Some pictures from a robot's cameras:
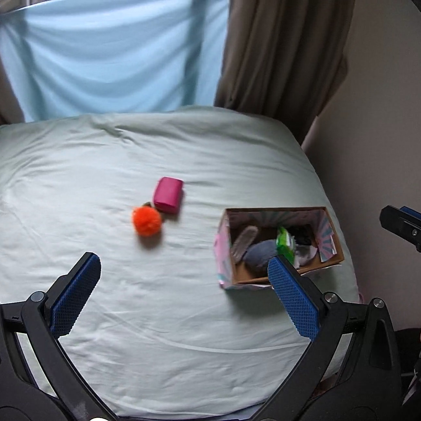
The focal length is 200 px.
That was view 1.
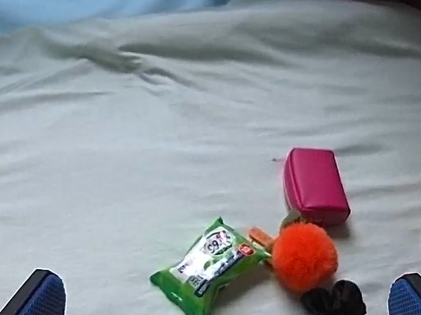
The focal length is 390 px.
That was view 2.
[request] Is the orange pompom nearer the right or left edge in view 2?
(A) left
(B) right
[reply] B
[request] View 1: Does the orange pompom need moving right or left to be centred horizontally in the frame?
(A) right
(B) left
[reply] A
